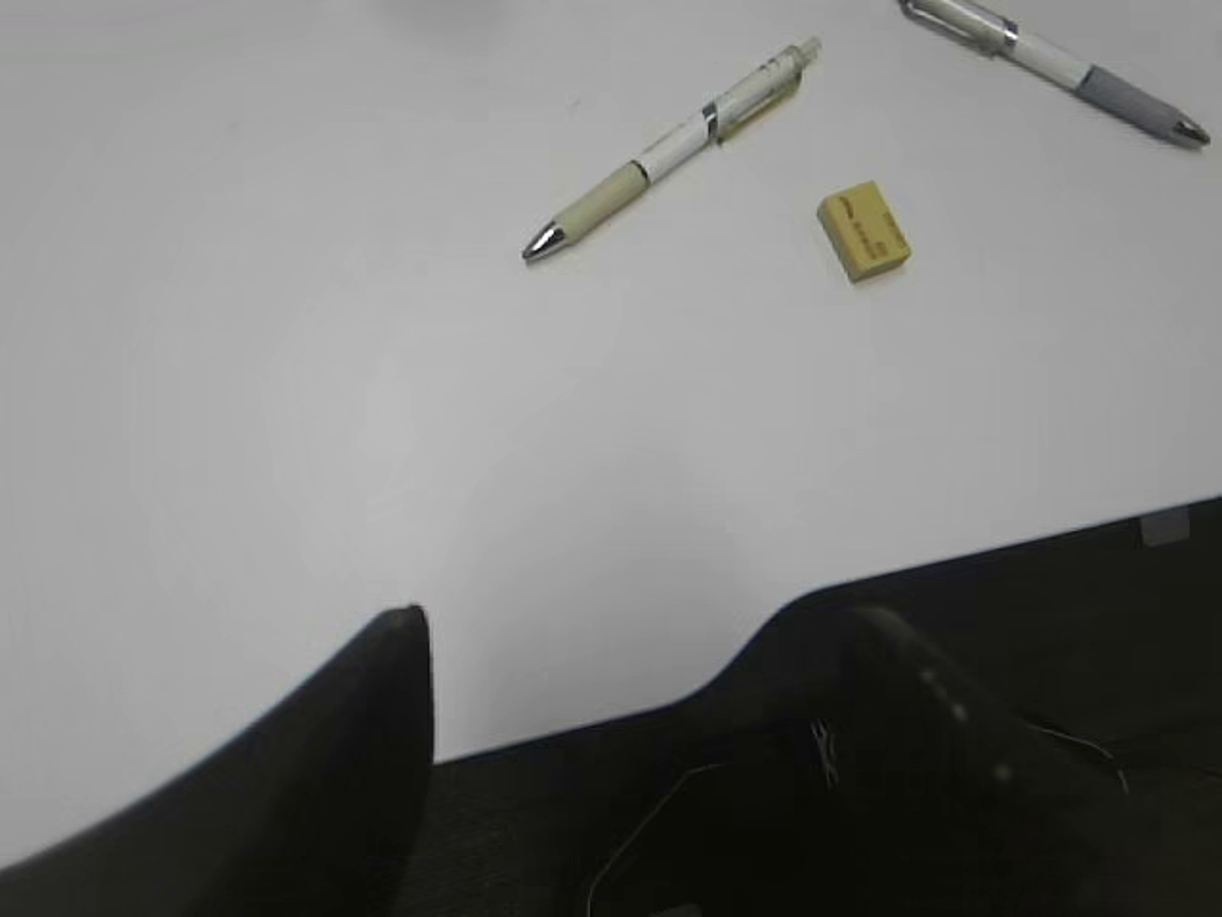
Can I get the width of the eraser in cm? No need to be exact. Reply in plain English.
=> roughly 2cm
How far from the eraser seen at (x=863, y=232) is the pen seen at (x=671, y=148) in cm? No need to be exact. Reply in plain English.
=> Approximately 8cm.
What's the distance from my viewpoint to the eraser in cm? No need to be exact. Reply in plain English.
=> Around 34cm.
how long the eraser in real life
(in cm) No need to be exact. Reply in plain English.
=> 3cm, roughly.
